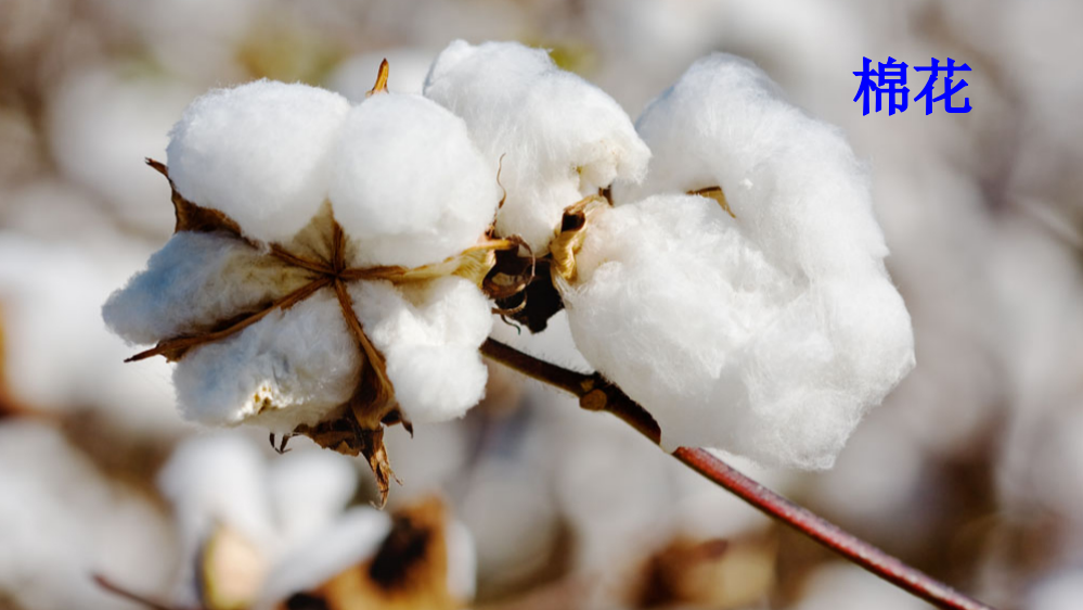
Input: distance from camera to the cotton boll star shape?
A. 59.4 cm B. 27.8 cm C. 126.9 cm D. 13.0 cm
Output: B
Input: Can you tell how far point (329, 191) is from the camera?
A. 270.1 cm B. 57.1 cm C. 26.3 cm D. 124.2 cm
Output: C
Input: How far from the camera would you say the fluffy white cotton at (733, 332) is?
A. 17.3 cm B. 28.4 cm
Output: B
